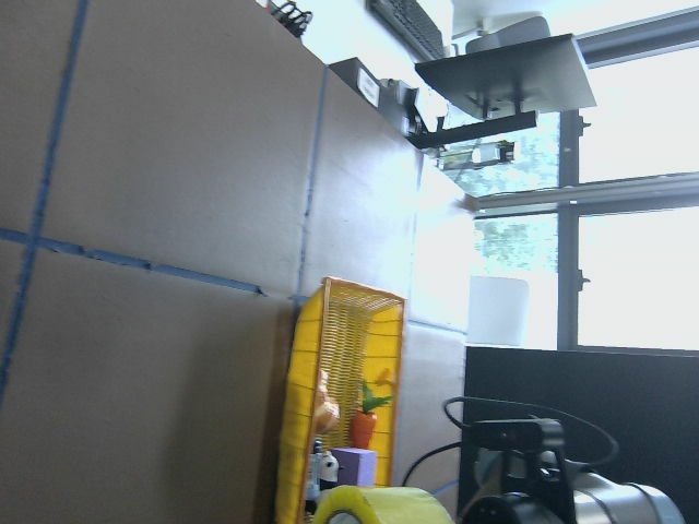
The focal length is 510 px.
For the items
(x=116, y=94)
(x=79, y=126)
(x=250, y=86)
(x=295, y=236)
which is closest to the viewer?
(x=79, y=126)

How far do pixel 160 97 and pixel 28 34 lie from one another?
153mm

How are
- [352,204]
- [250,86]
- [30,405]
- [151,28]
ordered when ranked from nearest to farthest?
[30,405]
[151,28]
[250,86]
[352,204]

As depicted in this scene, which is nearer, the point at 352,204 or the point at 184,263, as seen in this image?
the point at 184,263

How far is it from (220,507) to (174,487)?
0.096 metres

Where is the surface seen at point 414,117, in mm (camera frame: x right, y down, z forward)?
(158, -362, 1244)

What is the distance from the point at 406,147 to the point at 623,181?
0.580 meters

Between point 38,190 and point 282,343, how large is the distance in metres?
0.418

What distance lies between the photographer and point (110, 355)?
1.757 feet

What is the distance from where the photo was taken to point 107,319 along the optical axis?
1.749 ft

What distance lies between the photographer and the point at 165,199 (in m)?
0.604

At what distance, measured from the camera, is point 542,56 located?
113.4 cm

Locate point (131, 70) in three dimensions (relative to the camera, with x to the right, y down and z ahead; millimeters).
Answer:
(-244, -218, 568)

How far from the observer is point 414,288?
1.293 meters

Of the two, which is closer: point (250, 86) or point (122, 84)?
point (122, 84)

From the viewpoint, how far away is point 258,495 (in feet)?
2.412

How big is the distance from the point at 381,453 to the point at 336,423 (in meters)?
0.144

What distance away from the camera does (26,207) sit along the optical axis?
1.523ft

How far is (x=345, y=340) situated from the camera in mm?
935

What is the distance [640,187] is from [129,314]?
49.46 inches

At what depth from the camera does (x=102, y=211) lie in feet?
1.745

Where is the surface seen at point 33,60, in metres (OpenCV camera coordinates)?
(-0.296, -0.191, 0.472)

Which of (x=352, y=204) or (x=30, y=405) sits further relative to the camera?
(x=352, y=204)
